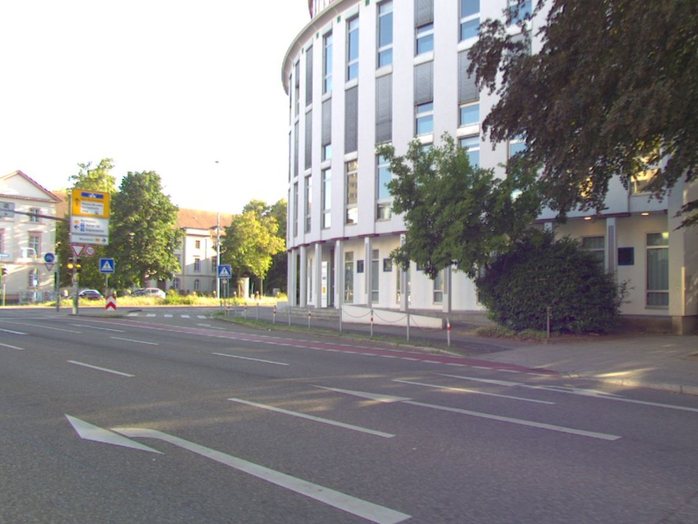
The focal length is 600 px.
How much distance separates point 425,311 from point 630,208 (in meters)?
9.54

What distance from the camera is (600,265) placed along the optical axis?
18316mm

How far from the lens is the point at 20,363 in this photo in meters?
11.5

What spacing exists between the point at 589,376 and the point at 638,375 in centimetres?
87

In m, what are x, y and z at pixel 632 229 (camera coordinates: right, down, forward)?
(10.51, -1.19, 21.72)

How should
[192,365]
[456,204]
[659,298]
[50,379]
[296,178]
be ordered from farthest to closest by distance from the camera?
1. [296,178]
2. [659,298]
3. [456,204]
4. [192,365]
5. [50,379]

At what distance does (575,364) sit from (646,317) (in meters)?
8.40

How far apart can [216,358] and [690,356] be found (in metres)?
10.3

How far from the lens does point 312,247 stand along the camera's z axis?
38.7m

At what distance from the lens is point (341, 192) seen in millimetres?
31110

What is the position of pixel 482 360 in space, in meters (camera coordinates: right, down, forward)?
(3.10, 2.20, 13.72)

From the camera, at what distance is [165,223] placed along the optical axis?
7833cm

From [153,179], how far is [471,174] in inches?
2669

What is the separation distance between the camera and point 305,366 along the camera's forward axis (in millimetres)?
11714

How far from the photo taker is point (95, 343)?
51.5 feet

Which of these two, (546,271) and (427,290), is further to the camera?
(427,290)

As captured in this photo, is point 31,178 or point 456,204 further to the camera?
point 31,178

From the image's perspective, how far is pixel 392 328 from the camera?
23.0 meters

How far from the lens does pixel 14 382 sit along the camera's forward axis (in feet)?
30.0

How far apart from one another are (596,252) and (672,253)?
246cm

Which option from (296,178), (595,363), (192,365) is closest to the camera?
(192,365)

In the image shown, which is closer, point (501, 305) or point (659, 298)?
point (501, 305)

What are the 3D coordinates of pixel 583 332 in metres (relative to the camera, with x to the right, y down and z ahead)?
(7.28, 2.12, 18.24)
